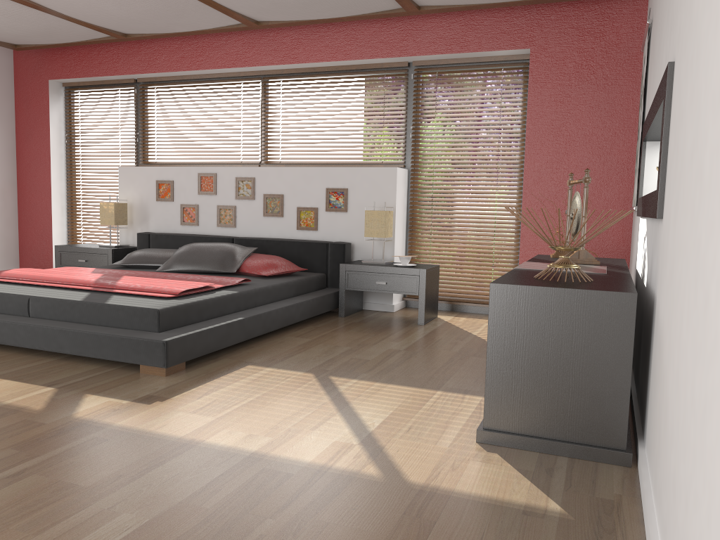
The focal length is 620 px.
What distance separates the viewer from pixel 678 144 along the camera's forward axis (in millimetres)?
1751

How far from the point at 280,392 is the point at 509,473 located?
120 centimetres

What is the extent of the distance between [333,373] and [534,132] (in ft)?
8.67

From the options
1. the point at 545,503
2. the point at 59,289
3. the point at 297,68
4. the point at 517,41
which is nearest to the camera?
the point at 545,503

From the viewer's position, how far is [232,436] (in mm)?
2350

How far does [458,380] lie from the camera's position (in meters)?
3.19

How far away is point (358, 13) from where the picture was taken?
4.87 meters

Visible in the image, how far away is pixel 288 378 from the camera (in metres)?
3.15

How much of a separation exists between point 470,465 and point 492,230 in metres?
3.25

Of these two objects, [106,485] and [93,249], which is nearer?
[106,485]

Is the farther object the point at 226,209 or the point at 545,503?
the point at 226,209

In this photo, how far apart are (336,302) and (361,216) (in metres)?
0.79

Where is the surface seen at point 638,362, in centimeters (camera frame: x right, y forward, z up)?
(126, 282, -42)

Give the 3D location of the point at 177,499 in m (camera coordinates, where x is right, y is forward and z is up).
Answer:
(-0.54, 1.84, -0.68)

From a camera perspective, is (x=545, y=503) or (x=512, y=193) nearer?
(x=545, y=503)

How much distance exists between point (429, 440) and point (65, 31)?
16.7ft

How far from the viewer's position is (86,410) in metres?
2.59

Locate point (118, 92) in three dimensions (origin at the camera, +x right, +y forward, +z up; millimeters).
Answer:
(-2519, 6503, 1851)

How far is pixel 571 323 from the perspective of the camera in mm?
2208

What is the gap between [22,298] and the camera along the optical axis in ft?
11.9

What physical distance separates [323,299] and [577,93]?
8.05 ft

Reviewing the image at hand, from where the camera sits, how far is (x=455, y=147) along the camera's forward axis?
5253 millimetres

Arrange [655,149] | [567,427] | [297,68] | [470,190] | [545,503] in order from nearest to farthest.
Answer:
[545,503], [567,427], [655,149], [470,190], [297,68]
